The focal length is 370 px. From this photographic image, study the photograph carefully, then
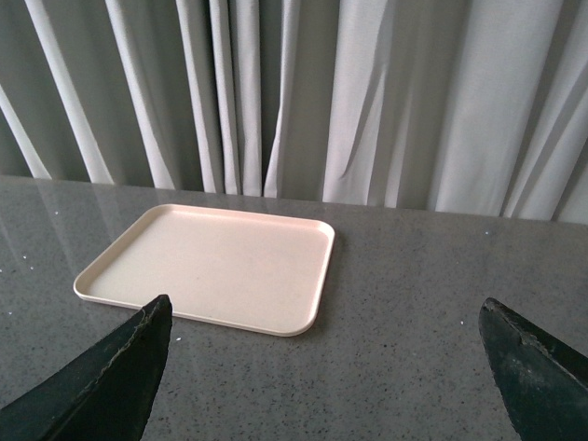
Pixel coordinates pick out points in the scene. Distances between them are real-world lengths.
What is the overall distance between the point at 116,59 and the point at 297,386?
1.854ft

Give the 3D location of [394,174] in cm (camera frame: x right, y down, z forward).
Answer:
(16.0, -7.3, 59.1)

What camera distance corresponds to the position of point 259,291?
1.480 feet

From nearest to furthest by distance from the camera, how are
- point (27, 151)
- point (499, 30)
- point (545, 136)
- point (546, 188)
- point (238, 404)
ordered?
point (238, 404), point (499, 30), point (545, 136), point (546, 188), point (27, 151)

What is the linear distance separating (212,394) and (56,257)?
0.329 metres

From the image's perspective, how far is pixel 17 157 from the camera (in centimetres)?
73.8

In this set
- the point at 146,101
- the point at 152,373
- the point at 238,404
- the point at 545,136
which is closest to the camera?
the point at 152,373

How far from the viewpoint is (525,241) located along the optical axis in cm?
53.8

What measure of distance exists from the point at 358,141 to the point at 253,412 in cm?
39.3

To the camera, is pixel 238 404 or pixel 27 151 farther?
pixel 27 151

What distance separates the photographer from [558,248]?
52.4 centimetres

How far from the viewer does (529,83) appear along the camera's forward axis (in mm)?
458

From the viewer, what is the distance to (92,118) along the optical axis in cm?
63.7

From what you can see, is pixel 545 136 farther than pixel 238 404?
Yes

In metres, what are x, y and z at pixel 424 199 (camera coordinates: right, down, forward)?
(0.223, -0.037, 0.632)

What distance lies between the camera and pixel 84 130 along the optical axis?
64.7cm

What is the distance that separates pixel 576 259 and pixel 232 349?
0.473 m

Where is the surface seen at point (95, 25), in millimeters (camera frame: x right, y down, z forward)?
(-310, -304, 578)

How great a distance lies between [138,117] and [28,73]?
215mm

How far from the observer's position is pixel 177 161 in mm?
676

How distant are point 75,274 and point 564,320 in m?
0.593

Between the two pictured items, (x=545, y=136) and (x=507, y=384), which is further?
(x=545, y=136)

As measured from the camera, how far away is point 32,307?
0.431m
